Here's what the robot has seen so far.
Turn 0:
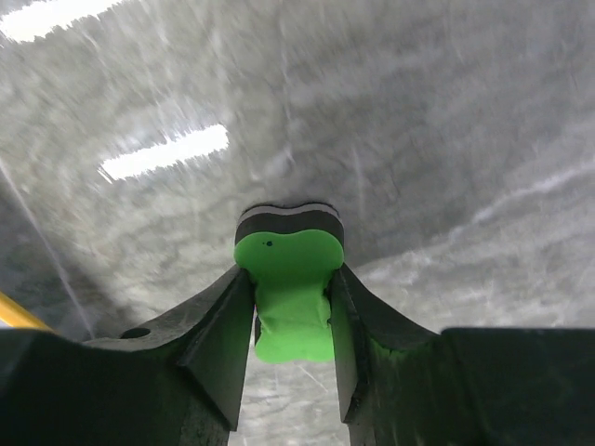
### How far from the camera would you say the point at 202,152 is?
about 11.9 cm

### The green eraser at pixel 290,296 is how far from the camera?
about 13.5 cm

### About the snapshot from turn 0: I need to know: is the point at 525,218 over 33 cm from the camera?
nope

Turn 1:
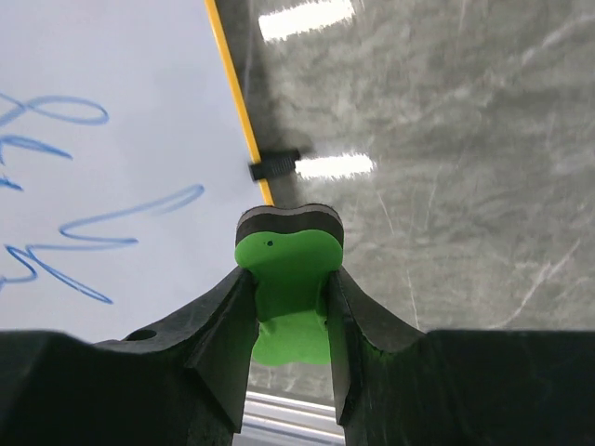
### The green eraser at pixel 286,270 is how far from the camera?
about 12.5 cm

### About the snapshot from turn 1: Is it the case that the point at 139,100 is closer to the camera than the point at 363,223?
yep

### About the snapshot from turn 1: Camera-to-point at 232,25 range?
about 23.4 cm

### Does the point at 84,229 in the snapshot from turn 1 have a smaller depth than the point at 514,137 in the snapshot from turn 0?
nope

